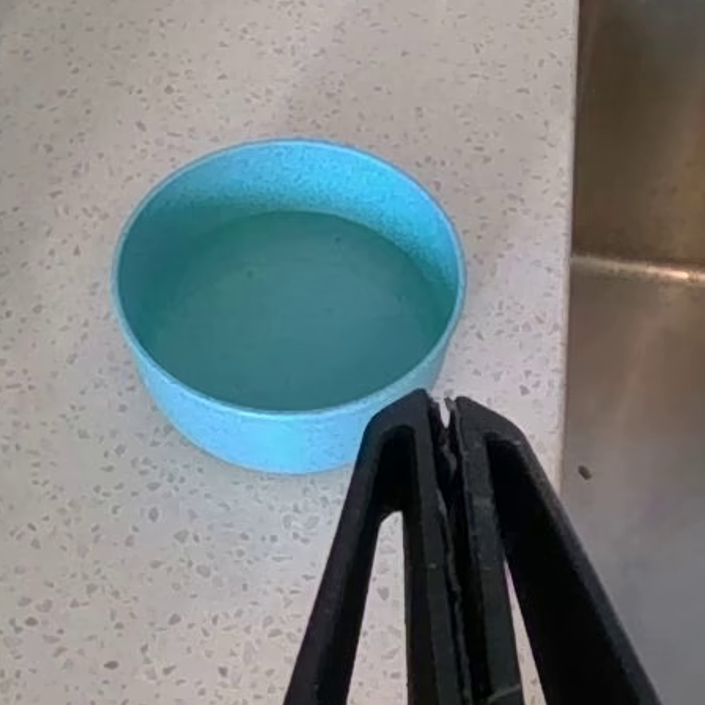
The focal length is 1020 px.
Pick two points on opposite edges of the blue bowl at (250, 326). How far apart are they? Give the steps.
Actual size: about 12.0 cm
Endpoints: (160, 411), (410, 176)
Size in the image = sqrt((410 - 160)^2 + (411 - 176)^2) = 343 px
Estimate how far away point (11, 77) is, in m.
0.43
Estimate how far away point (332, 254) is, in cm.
37.5
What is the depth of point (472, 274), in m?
0.39
